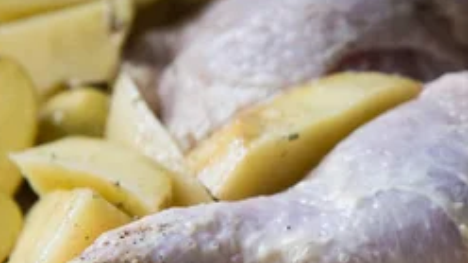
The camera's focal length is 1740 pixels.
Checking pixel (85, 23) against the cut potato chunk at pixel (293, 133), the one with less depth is the cut potato chunk at pixel (293, 133).
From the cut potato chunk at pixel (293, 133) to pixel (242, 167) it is 16 millimetres.
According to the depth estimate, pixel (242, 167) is 448 millimetres from the camera.
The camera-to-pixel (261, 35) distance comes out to 515 millimetres.
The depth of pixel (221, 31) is 523 millimetres.
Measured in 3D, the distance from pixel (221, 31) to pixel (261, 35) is 15 millimetres.
